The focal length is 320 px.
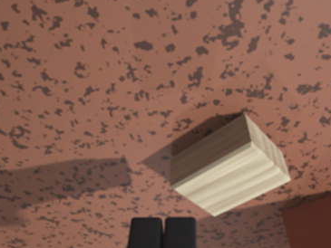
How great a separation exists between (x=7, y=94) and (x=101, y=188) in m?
0.061

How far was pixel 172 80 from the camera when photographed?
114 millimetres

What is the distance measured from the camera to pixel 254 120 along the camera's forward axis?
12.5 cm

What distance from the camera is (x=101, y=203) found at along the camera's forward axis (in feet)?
0.539

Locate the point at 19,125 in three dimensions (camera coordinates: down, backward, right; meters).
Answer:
(0.001, -0.130, -0.057)

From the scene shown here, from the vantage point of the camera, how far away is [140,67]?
111 millimetres

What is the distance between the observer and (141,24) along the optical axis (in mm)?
101

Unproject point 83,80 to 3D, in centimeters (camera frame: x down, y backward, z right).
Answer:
(-1.5, -11.5, -2.9)

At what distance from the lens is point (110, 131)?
131 millimetres

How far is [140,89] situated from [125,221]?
3.49 inches

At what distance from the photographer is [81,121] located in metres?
0.128

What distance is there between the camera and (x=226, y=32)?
10.1 cm

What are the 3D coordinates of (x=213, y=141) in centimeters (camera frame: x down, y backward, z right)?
(0.7, -12.5, 1.9)

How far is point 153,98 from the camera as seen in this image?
0.391 feet
